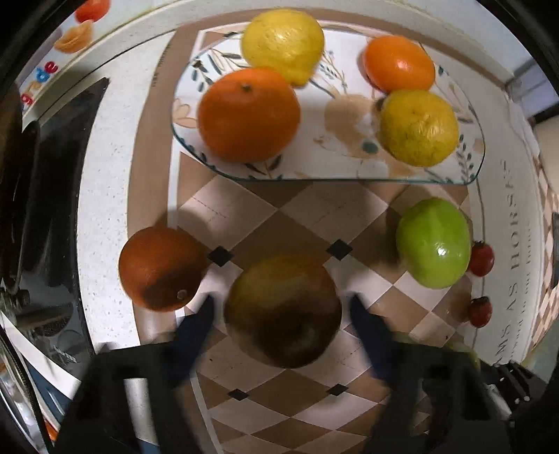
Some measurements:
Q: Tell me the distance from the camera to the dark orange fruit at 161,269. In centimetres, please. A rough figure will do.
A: 10 centimeters
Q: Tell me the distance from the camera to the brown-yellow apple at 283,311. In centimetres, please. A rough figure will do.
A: 9 centimeters
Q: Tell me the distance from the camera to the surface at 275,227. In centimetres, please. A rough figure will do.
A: 15 centimeters
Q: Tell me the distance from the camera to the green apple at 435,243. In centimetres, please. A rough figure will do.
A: 10 centimeters
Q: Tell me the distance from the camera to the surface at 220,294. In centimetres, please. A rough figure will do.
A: 15 centimeters
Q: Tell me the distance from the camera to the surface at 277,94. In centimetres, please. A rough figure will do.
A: 9 centimeters
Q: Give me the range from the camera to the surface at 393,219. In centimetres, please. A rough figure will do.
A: 15 centimeters
